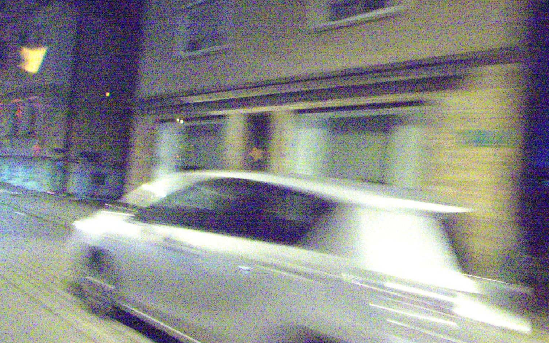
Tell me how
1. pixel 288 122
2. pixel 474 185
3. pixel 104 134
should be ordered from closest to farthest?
pixel 474 185
pixel 288 122
pixel 104 134

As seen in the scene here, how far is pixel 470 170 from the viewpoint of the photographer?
513 centimetres

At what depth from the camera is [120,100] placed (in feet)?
54.6

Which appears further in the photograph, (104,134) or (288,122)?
(104,134)

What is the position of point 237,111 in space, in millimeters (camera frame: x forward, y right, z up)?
(8295, -820, 1288)

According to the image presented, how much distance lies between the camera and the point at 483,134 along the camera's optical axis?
5.07 meters

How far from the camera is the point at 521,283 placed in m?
8.24

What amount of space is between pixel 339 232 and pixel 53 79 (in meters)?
15.7

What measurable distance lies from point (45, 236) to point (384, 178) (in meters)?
6.58

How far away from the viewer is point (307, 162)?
745cm

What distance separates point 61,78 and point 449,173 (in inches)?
586

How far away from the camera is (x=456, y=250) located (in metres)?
1.93

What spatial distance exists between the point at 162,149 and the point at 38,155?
24.3 ft

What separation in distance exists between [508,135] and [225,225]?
4467 mm

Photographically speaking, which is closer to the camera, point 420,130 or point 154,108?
point 420,130

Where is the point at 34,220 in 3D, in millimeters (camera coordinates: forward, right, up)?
(8714, -5498, -1117)

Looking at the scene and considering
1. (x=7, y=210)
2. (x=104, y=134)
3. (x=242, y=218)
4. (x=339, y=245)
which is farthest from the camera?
(x=104, y=134)

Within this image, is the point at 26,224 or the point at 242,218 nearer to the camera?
the point at 242,218

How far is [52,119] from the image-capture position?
14.6m

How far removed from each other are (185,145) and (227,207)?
6.93m

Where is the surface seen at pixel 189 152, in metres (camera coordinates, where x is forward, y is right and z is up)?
(10.00, -2.27, 0.49)

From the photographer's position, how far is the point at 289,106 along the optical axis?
7.41 m

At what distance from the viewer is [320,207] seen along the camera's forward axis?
228 cm
